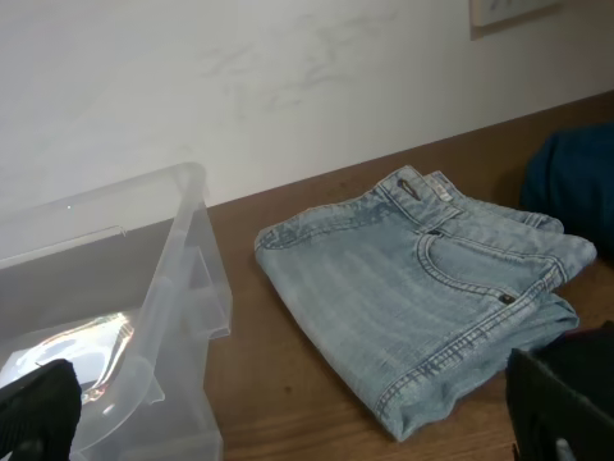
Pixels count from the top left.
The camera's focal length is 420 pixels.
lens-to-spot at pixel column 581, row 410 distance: 0.074 m.
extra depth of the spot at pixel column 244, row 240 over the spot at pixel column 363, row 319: 0.206 m.
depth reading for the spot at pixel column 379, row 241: 0.386 m.
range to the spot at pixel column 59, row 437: 0.083 m.
